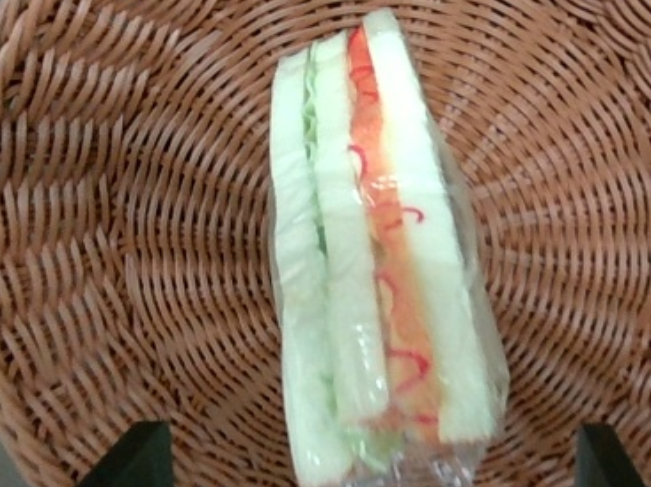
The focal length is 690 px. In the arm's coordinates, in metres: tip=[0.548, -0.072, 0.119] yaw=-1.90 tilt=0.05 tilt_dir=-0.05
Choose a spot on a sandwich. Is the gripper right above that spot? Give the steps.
Sandwich: pixel (375, 275)
Spot straight below the gripper: (379, 434)
Offset right in the picture ≈ -0.002 m
Offset up in the picture ≈ 0.035 m
Picture right, in the arm's axes = (cos(yaw), sin(yaw)) = (cos(-1.90), sin(-1.90)) = (-0.323, -0.946)
Picture up, in the arm's axes = (-sin(yaw), cos(yaw)) = (0.946, -0.323)
Move = offset right · picture right + offset up · picture up = -0.002 · (-0.323, -0.946) + 0.035 · (0.946, -0.323) = (0.034, -0.009) m
Goal = tip + move = (0.548, -0.072) + (0.034, -0.009) = (0.582, -0.081) m
Distance to move = √(0.034² + (-0.009)²) = 0.035 m
Lined up (within 0.02 m)? 0.035 ≥ 0.02, so no
